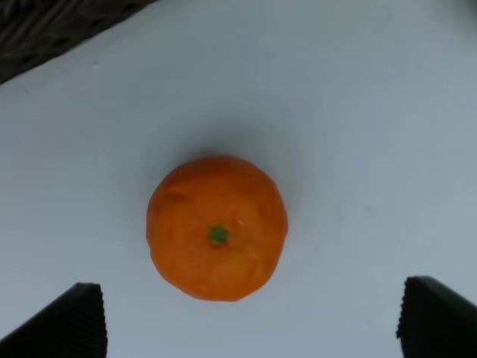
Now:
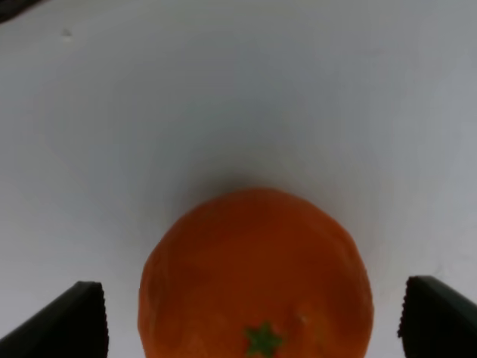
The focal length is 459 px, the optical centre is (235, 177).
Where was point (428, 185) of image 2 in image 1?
[340, 155]
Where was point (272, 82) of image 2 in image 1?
[239, 87]
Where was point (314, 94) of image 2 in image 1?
[266, 95]
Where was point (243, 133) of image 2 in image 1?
[221, 120]
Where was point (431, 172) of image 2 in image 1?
[341, 146]
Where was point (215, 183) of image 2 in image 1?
[202, 152]
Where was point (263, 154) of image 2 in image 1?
[233, 133]
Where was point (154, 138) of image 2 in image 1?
[163, 122]
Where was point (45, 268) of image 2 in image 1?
[88, 208]
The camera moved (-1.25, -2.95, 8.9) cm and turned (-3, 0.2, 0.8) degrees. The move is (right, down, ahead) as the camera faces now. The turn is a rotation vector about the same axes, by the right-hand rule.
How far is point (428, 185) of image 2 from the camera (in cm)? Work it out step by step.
In image 1: (340, 155)
Lens distortion: small
Corrected for the turn = (340, 155) rotated by (3, -0.2, -0.8) degrees = (338, 129)
Disparity in x = 338 - 428 = -90 px
Pixels from centre = 338 - 235 = 103 px
Depth = (focal length * move right - pixels from centre * move ahead) / disparity = (459 * (-1.25) - 103 * 8.9) / (-90) = (-573.75 - 916.7) / (-90) = -1490.45 / (-90) = 16.6 cm
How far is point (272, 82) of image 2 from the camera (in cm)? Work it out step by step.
In image 1: (239, 87)
Lens distortion: small
Corrected for the turn = (239, 87) rotated by (3, -0.2, -0.8) degrees = (236, 62)
Disparity in x = 236 - 272 = -36 px
Pixels from centre = 236 - 235 = 1 px
Depth = (focal length * move right - pixels from centre * move ahead) / disparity = (459 * (-1.25) - 1 * 8.9) / (-36) = (-573.75 - 8.9) / (-36) = -582.65 / (-36) = 16.2 cm
